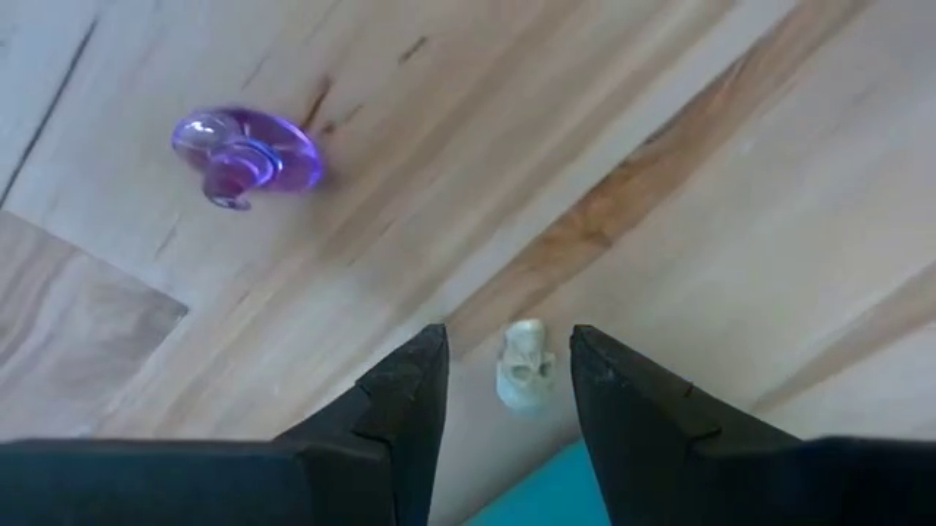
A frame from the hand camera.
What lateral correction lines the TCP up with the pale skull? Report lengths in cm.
0.3 cm to the right

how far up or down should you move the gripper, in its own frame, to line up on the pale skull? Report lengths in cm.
1.2 cm down

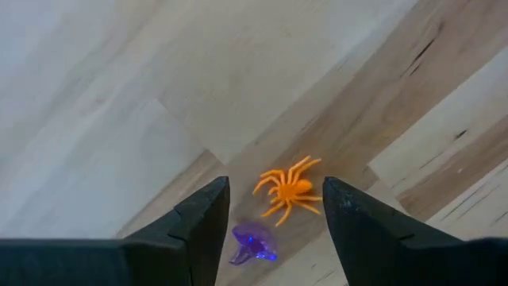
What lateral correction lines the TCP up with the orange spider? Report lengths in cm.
0.5 cm to the right

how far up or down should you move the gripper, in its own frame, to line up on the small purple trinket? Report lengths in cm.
3.0 cm down

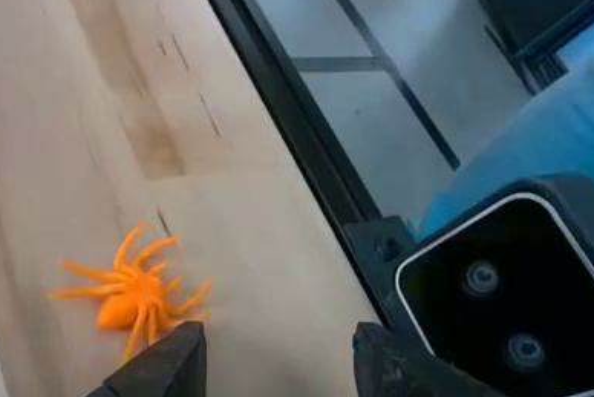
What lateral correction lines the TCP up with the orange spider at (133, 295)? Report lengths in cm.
3.3 cm to the left

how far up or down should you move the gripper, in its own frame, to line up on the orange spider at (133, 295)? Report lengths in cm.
1.1 cm up

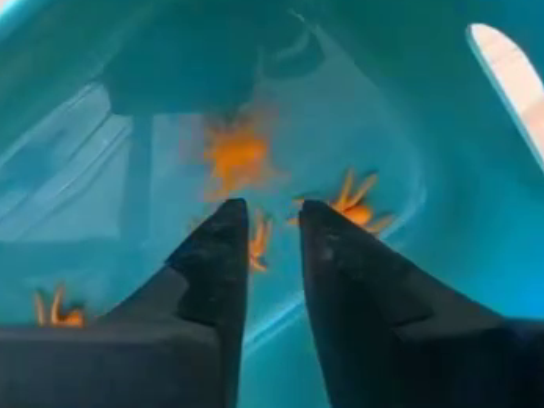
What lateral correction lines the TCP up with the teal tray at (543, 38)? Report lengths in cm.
3.5 cm to the right

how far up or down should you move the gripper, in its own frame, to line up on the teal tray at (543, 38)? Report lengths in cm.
4.4 cm up

